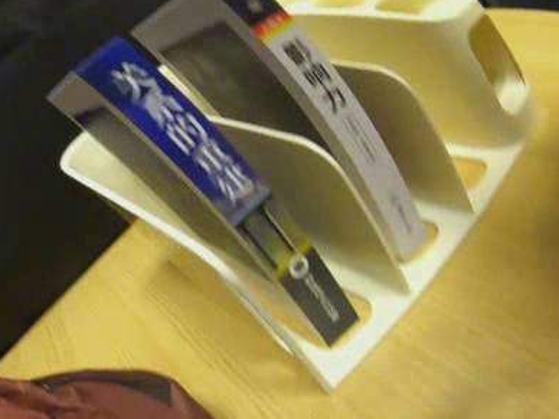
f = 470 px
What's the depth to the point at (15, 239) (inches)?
21.2in
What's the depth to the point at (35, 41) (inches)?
19.3in
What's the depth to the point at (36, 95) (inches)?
20.1in
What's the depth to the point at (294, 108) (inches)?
11.6in
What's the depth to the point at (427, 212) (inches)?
14.4in
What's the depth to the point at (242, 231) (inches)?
9.9in
